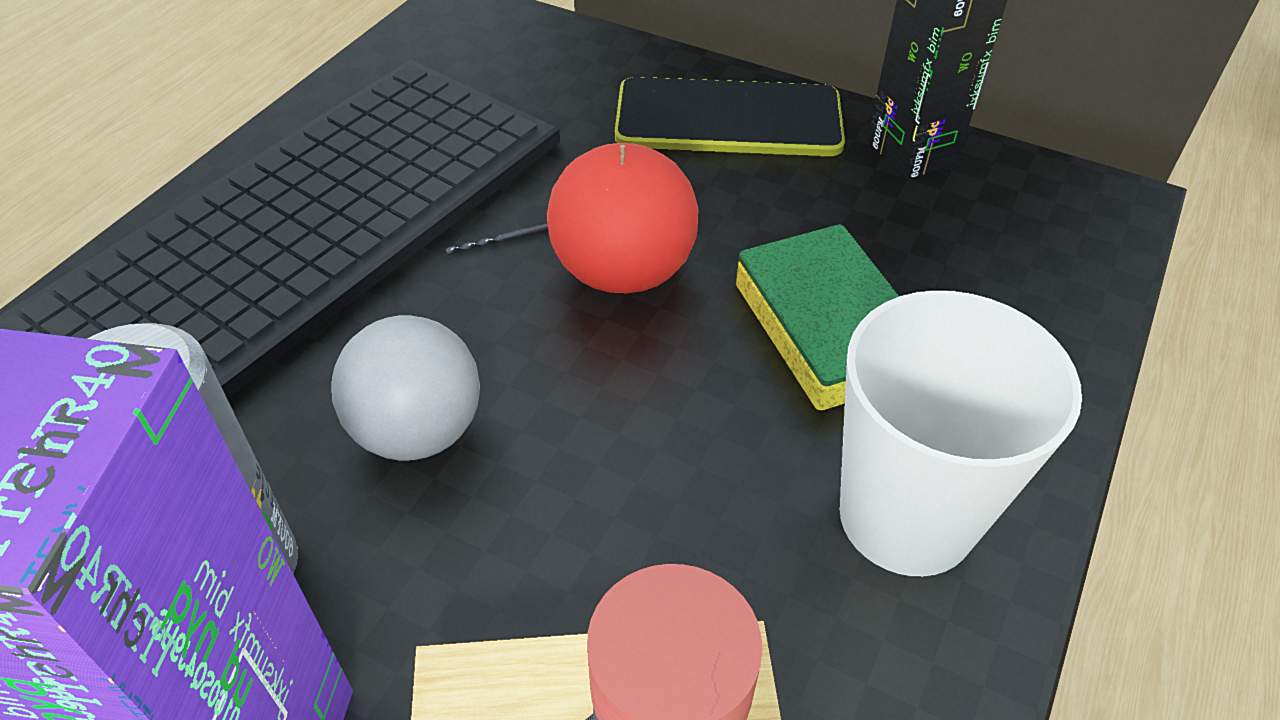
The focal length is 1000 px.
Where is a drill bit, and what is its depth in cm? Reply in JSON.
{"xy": [500, 238], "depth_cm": 57.6}
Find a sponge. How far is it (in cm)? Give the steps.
Pixel: (813, 303)
Edge pixels: (772, 340), (879, 271)
Size in the image = √((879 - 772)² + (340 - 271)²) = 127 px
Actual size ≈ 6.9 cm
Distance = focal length · actual size / size in the image = 1000 · 6.9 / 127 = 54.3 cm
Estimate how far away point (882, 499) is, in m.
0.398
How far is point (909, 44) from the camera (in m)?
0.571
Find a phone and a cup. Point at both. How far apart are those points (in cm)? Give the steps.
Phone: at (730, 116), depth ≈ 64.5 cm
Cup: at (951, 405), depth ≈ 44.3 cm
Difference across the image ≈ 19.4 cm
Depth difference = 64.5 - 44.3 = 20.2 cm
Total distance = √(difference across the image² + depth difference²) = √(19.4² + 20.2²) = 28.0 cm
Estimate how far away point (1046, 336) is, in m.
0.393
